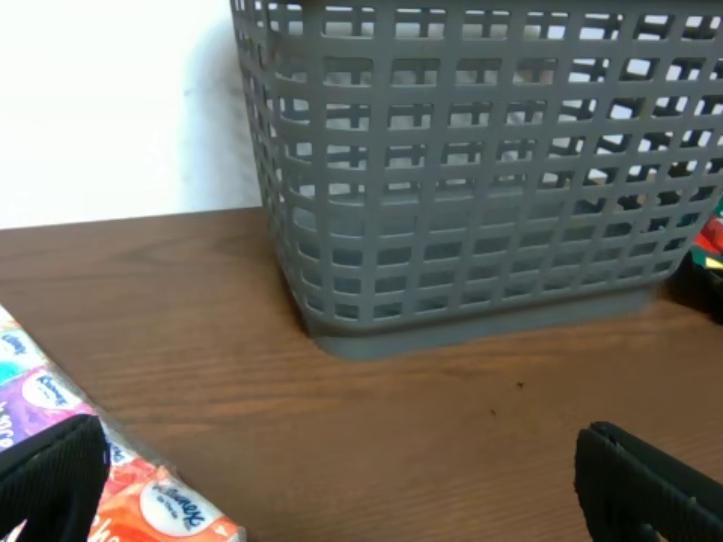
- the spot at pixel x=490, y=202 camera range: 12 inches
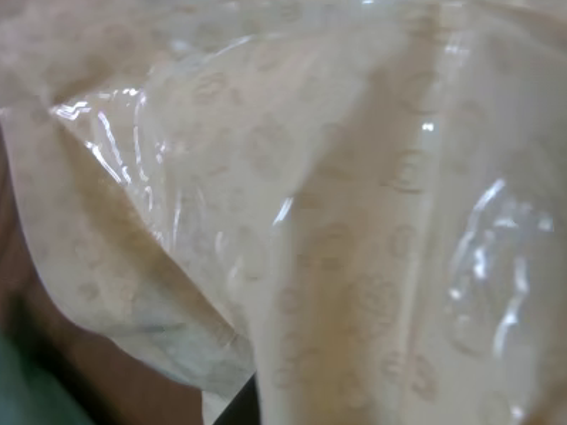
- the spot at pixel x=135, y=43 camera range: 4 inches
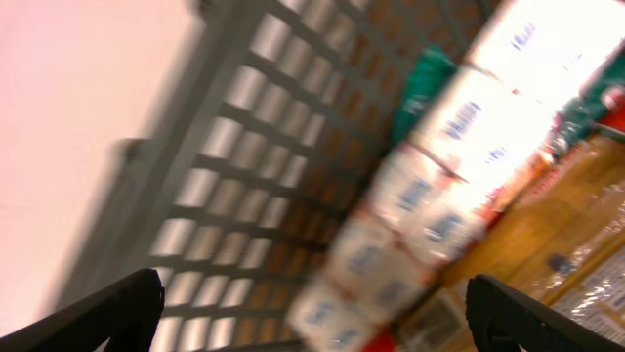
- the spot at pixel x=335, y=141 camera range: 11 inches
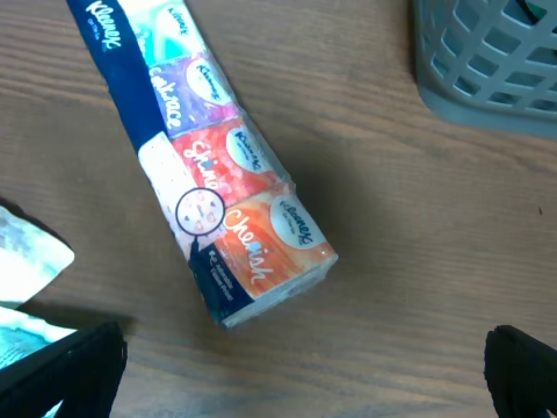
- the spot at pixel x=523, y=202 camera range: 11 inches
